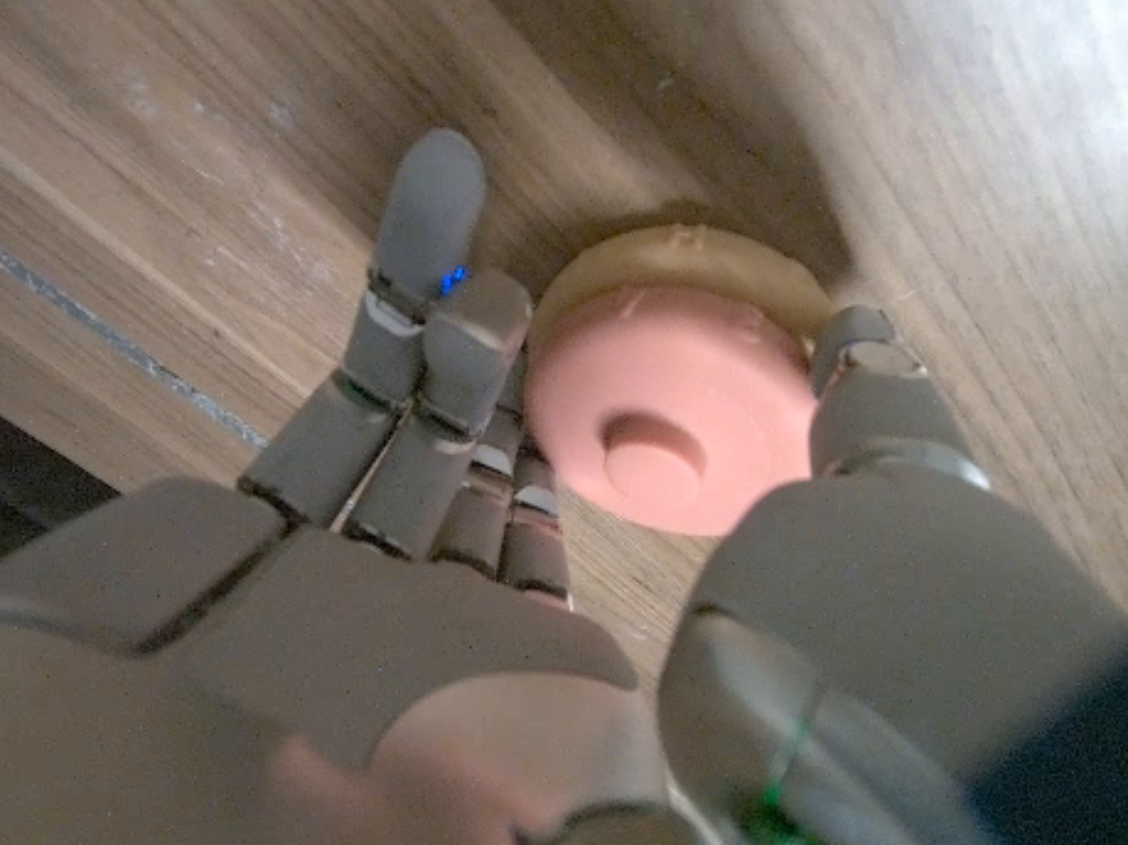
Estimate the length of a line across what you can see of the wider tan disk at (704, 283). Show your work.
Actual size ≈ 6.4 cm
Edges: (551, 285), (819, 283)
Size in pixels = sqrt((819 - 551)^2 + (285 - 283)^2) = 268 px
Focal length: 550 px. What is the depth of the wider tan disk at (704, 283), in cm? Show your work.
Distance from the camera = focal length * actual size / size in pixels = 550 * 6.4 / 268 = 13.1 cm
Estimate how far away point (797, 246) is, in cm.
13.4
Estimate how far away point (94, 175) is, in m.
0.21
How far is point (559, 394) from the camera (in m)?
0.14
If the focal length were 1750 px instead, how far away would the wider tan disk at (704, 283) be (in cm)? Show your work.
Distance from the camera = focal length * actual size / size in pixels = 1750 * 6.4 / 268 = 41.8 cm
